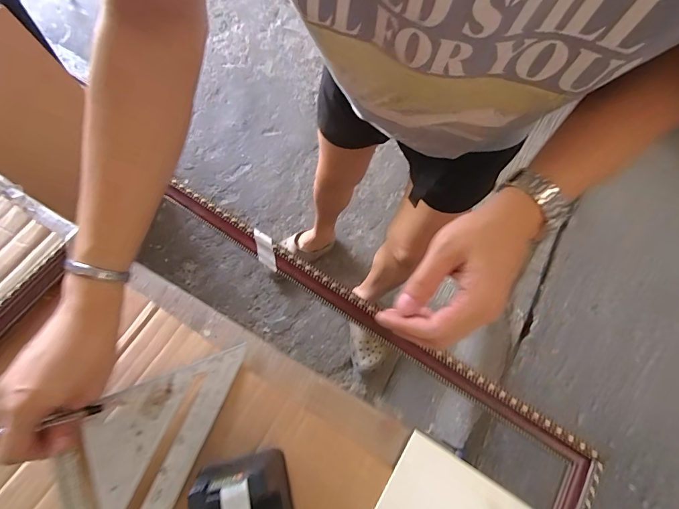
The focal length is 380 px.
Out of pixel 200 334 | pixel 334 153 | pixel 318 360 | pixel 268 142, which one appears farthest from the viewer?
pixel 268 142

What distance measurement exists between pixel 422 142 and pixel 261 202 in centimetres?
92.6

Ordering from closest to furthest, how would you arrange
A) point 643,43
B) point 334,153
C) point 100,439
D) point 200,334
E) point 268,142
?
point 643,43
point 100,439
point 200,334
point 334,153
point 268,142

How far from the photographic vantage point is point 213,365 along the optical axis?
1.211ft

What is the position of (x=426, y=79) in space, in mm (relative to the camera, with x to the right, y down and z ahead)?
(71, -146, 324)

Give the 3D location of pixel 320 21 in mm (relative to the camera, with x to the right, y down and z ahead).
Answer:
(-17, -189, 309)

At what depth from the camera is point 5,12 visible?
0.893m

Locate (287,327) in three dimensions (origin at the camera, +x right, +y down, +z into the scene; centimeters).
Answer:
(-16.1, 22.5, 115.6)

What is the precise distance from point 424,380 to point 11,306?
1.019m

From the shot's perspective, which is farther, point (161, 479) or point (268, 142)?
point (268, 142)

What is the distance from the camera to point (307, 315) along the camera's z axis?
1174mm

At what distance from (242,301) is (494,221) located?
97.8cm

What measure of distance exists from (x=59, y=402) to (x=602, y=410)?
1.323m

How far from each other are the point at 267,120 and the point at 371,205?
535 millimetres

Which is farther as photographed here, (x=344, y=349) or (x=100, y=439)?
(x=344, y=349)

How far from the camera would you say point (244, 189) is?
52.59 inches

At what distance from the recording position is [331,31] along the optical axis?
31.6 centimetres

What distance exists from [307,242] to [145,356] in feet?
2.724

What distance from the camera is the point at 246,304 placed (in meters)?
1.166

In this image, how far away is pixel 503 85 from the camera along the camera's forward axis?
12.39 inches

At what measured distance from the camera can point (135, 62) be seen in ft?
0.937

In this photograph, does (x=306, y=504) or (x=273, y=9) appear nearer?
(x=306, y=504)

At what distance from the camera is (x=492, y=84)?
0.317m
